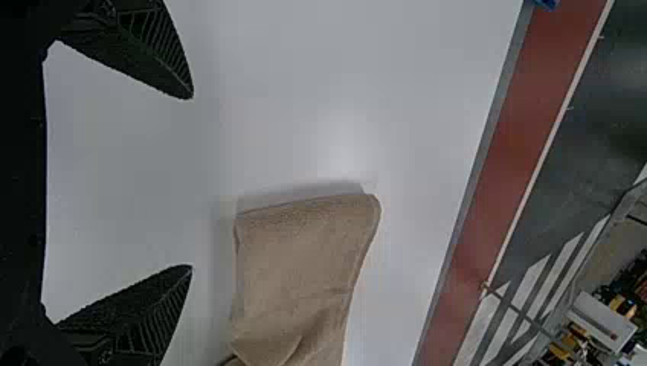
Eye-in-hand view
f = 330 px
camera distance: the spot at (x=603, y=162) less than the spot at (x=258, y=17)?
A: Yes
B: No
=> B: No
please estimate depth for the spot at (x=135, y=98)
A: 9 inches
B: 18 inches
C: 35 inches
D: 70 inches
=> A: 9 inches
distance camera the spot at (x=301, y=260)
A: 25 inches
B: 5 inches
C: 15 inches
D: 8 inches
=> C: 15 inches
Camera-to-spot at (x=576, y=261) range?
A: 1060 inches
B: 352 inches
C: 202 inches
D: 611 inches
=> C: 202 inches
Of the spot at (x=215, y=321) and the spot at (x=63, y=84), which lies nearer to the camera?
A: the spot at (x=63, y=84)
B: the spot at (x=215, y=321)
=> A: the spot at (x=63, y=84)
